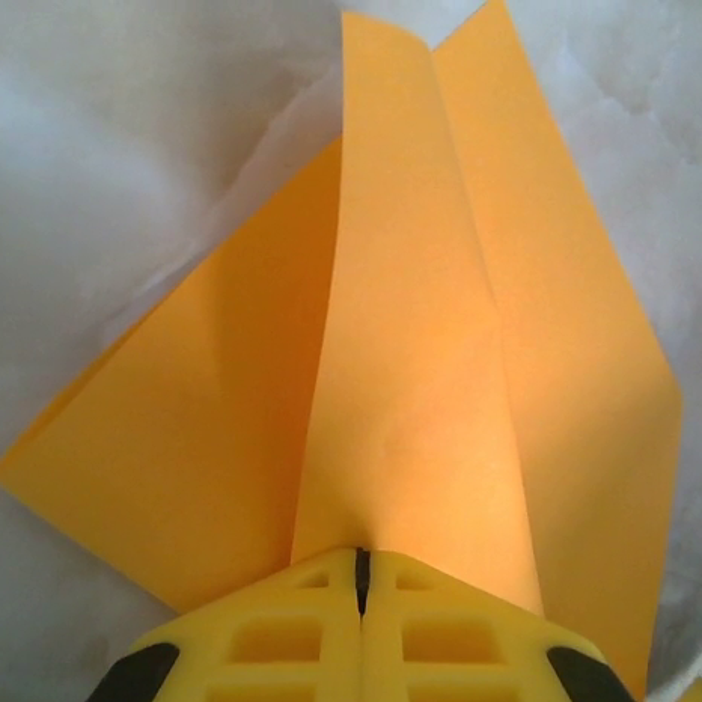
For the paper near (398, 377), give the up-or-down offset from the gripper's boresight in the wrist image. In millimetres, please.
Up: 32 millimeters.

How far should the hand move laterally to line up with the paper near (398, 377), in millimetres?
Right: 5 millimeters.

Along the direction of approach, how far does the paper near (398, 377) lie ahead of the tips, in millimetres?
Approx. 9 millimeters.

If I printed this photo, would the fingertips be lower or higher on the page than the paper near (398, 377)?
Lower.

